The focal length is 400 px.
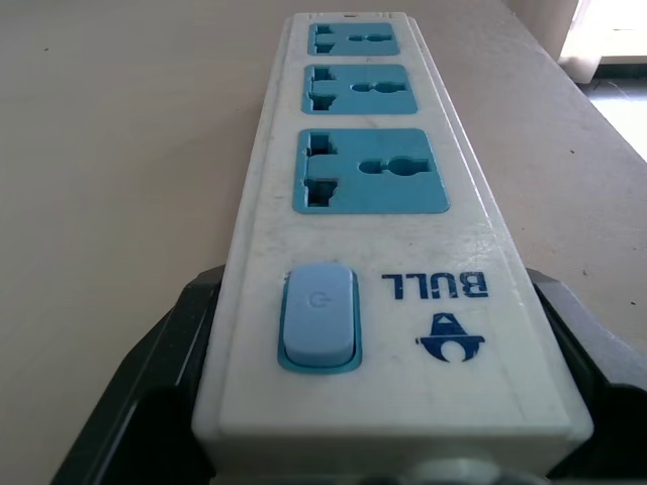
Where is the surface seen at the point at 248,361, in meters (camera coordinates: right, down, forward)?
(-0.012, 0.018, 0.061)

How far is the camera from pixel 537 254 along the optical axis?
12.3cm

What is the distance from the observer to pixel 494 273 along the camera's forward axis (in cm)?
7.0

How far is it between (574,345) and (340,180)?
0.06 metres

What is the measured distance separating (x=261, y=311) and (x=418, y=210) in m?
0.04

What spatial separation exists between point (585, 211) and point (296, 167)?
105mm

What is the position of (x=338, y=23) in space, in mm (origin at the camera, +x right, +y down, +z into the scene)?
(6, -90, 161)

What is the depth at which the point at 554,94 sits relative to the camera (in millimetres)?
194

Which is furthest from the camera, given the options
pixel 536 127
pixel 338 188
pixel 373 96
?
pixel 536 127

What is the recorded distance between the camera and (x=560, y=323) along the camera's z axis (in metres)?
0.07

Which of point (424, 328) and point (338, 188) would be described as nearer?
point (424, 328)

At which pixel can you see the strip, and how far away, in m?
[364, 232], 0.079 m

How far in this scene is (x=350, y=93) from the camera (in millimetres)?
118

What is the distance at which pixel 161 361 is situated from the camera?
0.205 feet

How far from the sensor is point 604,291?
0.369ft

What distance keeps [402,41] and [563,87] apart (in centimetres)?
10.6

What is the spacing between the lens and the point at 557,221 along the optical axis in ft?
0.43

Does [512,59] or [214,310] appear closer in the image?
[214,310]
